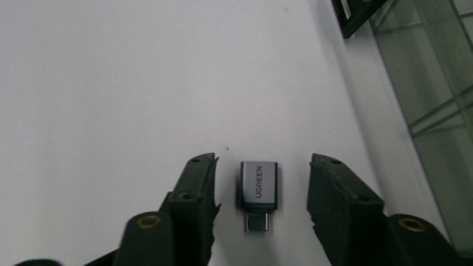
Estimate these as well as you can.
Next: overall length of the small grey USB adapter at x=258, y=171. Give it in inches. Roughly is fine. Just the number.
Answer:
1
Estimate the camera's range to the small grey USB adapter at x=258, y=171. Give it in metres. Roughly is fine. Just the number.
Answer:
0.11
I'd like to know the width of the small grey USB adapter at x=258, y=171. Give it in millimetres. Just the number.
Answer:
14
